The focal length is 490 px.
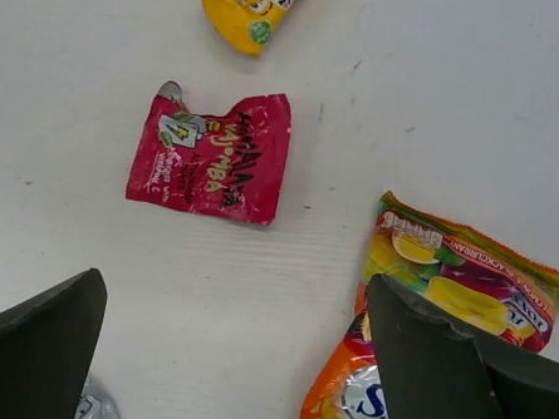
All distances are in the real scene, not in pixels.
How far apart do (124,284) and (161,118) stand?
113 mm

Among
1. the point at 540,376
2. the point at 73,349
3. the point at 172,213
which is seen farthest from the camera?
the point at 172,213

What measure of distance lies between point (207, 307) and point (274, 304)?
4.4 cm

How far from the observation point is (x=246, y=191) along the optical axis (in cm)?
32.1

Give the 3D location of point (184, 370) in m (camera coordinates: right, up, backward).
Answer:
(-0.062, -0.105, -0.312)

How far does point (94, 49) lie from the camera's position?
35.7 centimetres

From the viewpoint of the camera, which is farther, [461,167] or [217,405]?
[461,167]

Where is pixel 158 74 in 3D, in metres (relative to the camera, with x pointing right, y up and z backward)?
(-0.087, 0.097, -0.354)

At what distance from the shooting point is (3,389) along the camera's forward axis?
3.43 inches

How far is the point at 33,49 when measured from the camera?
35.6 centimetres

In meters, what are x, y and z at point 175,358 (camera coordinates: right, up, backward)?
(-0.068, -0.097, -0.313)

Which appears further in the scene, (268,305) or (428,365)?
(268,305)

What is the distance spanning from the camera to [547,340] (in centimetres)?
29.6

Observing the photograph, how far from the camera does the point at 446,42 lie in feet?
1.20

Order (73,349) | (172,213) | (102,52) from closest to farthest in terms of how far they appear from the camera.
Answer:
(73,349) < (172,213) < (102,52)

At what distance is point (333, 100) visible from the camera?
0.35 m

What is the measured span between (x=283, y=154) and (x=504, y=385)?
261 millimetres

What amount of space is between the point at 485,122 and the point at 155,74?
9.30 inches

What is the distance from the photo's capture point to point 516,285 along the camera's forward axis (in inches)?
11.90

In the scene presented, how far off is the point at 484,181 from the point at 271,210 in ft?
0.49

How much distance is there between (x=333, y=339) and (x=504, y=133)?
0.610 ft

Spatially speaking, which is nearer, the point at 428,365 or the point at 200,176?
the point at 428,365

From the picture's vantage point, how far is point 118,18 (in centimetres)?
36.2
